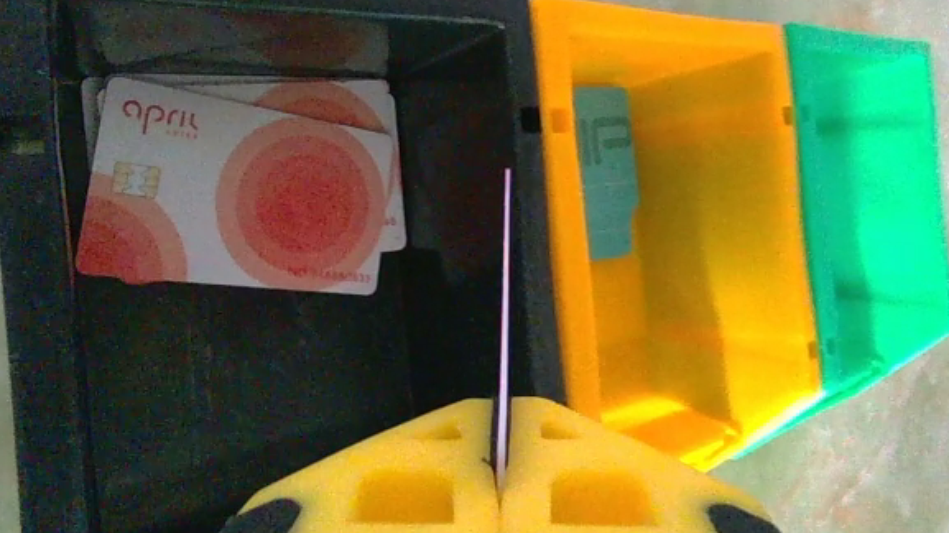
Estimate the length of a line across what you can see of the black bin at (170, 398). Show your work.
Actual span: about 11.7 cm
Edges: (2, 267), (545, 221)
Span in pixels = sqrt((545 - 2)^2 + (267 - 221)^2) = 545 px
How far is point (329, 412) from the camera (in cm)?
21.2
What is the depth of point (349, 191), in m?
0.210
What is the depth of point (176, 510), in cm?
18.7
